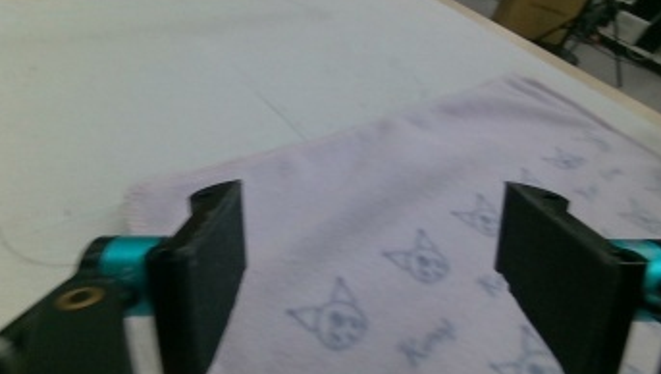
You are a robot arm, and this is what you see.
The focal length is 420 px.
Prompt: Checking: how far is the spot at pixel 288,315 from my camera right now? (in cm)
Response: 15.5

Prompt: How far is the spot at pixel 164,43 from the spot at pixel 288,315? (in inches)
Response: 8.2

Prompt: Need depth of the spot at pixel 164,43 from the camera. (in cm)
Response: 27.5

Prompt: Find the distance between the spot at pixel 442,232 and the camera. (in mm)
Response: 206

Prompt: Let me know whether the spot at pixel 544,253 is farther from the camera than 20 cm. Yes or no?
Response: No

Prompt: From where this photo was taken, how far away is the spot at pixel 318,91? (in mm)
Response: 277

